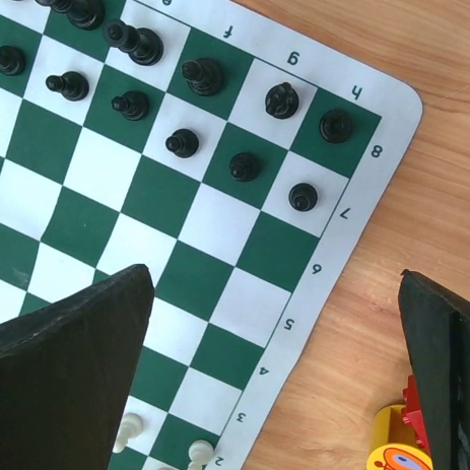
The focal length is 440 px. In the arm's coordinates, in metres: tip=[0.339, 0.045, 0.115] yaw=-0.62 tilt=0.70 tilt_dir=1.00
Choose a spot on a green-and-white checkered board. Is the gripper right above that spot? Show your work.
Green-and-white checkered board: pixel (30, 191)
Where the gripper would land: (291, 224)
Gap right in the picture ≈ -0.153 m
Gap up in the picture ≈ 0.020 m
Picture right, in the arm's axes = (cos(yaw), sin(yaw)) = (cos(-0.62), sin(-0.62)) = (0.814, -0.581)
Picture up, in the arm's axes = (-sin(yaw), cos(yaw)) = (0.581, 0.814)
Move = gap right · picture right + gap up · picture up = -0.153 · (0.814, -0.581) + 0.020 · (0.581, 0.814) = (-0.113, 0.105) m
New position = tip + move = (0.339, 0.045) + (-0.113, 0.105) = (0.226, 0.150) m
Length of the move = √((-0.113)² + 0.105²) = 0.154 m
Lined up (within 0.02 m)? 0.154 ≥ 0.02, so no
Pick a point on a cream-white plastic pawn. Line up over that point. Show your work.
Cream-white plastic pawn: pixel (132, 423)
Where the gripper would land: (291, 224)
Gap right in the picture ≈ -0.104 m
Gap up in the picture ≈ -0.130 m
Picture right, in the arm's axes = (cos(yaw), sin(yaw)) = (cos(-0.62), sin(-0.62)) = (0.814, -0.581)
Picture up, in the arm's axes = (-sin(yaw), cos(yaw)) = (0.581, 0.814)
Move = gap right · picture right + gap up · picture up = -0.104 · (0.814, -0.581) + (-0.130) · (0.581, 0.814) = (-0.160, -0.045) m
New position = tip + move = (0.339, 0.045) + (-0.160, -0.045) = (0.179, 0.000) m
Length of the move = √((-0.160)² + (-0.045)²) = 0.166 m
Already lined up (within 0.02 m)? 0.166 ≥ 0.02, so no
